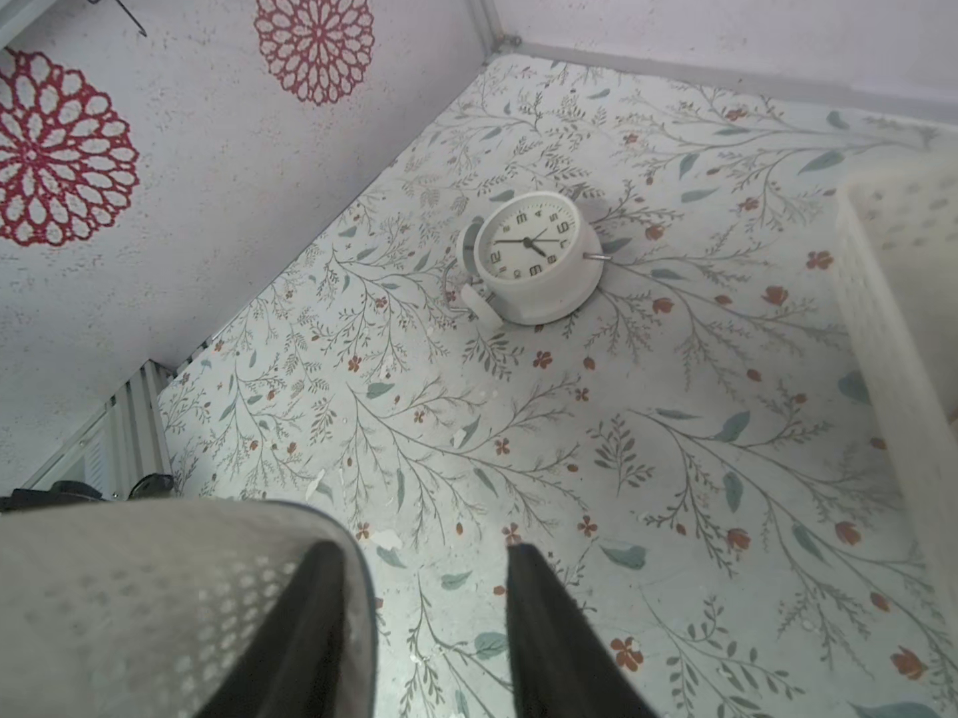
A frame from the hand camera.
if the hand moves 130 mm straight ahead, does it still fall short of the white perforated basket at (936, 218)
yes
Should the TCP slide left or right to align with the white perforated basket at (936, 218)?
right
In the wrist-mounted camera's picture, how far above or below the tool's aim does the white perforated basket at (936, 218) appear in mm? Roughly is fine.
up 16
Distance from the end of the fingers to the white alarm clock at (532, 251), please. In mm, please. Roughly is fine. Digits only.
345
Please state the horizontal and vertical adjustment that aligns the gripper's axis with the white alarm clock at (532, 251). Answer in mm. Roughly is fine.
right 97 / down 44
